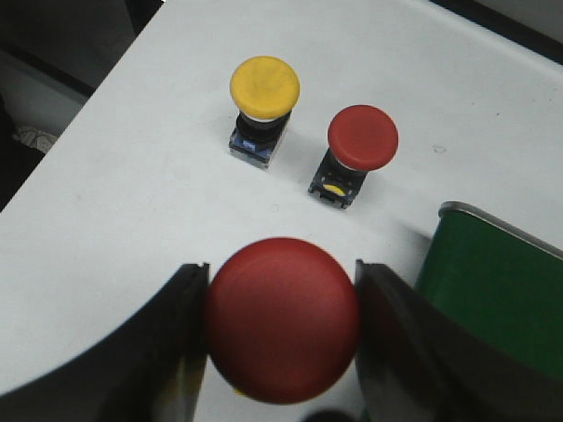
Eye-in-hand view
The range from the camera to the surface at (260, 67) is 25 centimetres.
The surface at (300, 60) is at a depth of 34 centimetres.
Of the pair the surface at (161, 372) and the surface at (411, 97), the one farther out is the surface at (411, 97).
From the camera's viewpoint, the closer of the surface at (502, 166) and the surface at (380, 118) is the surface at (380, 118).
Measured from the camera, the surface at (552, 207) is 32 centimetres away.
